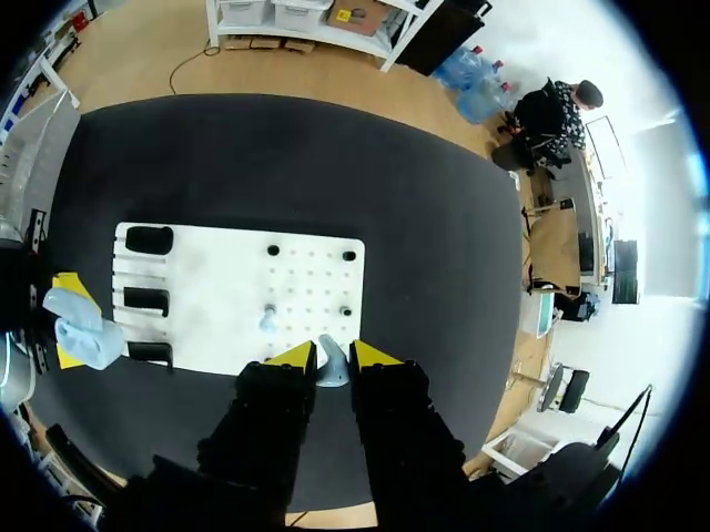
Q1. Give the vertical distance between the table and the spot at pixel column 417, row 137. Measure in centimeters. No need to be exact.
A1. about 0 centimeters

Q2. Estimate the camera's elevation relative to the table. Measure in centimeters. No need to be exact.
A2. about 25 centimeters

